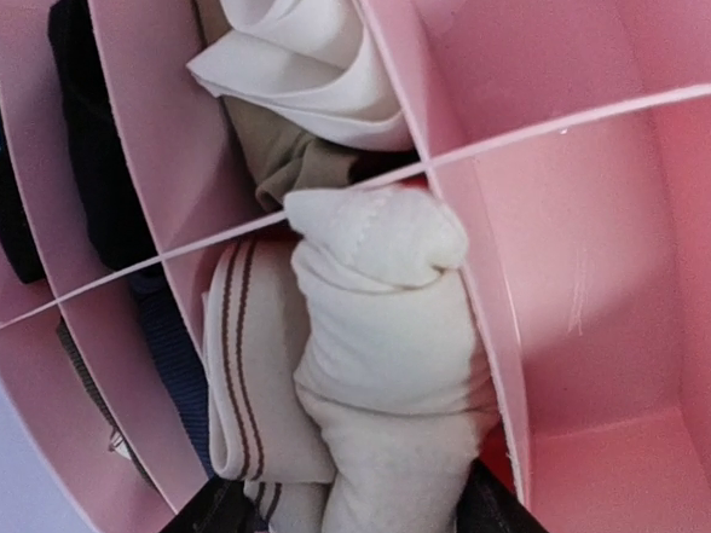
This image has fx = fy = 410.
- whats closer to the camera the tray at (x=596, y=283) or the spot at pixel (x=427, y=352)
= spot at pixel (x=427, y=352)
- How far do you reckon the rolled pale underwear at (x=385, y=343) is from the spot at pixel (x=622, y=19)? In cm, please. Number only.
= 11.3
- Is the rolled pale underwear at (x=385, y=343) farther from the camera than the spot at pixel (x=618, y=187), or is it the other way around?
= spot at pixel (x=618, y=187)
- Could you check if the spot at pixel (x=314, y=403) is closer to the camera than 4 centimeters? (Y/N)
= N
- Give the depth of the spot at pixel (x=664, y=77) relative to the camera. In cm, please. Number only.
= 8.5
- Compute the norm of the vector from the tray at (x=596, y=283) to the spot at pixel (x=618, y=187). In cm, please. Number only.
= 3.1
